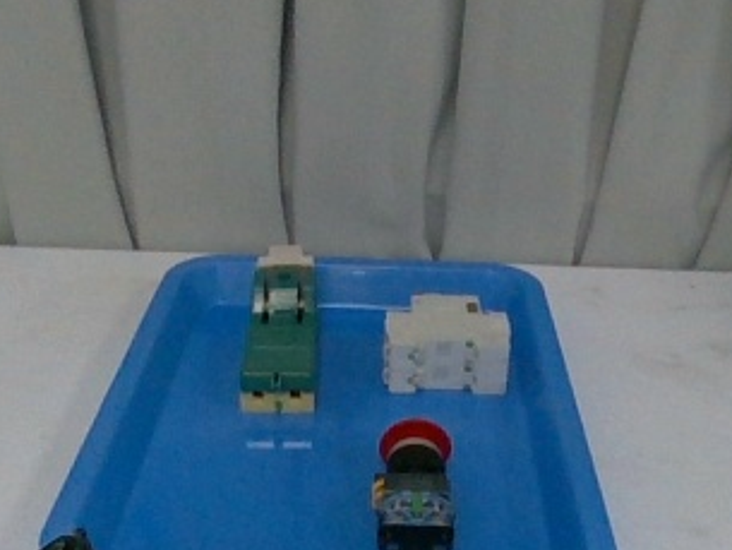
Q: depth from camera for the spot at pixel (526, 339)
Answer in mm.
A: about 617 mm
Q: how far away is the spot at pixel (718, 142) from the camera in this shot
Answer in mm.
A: about 704 mm
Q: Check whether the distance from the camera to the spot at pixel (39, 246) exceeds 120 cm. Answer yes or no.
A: no
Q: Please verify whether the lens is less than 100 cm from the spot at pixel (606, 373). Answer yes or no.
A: yes
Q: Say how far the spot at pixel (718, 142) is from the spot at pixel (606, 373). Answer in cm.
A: about 20.7 cm
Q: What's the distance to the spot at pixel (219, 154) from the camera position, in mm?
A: about 717 mm
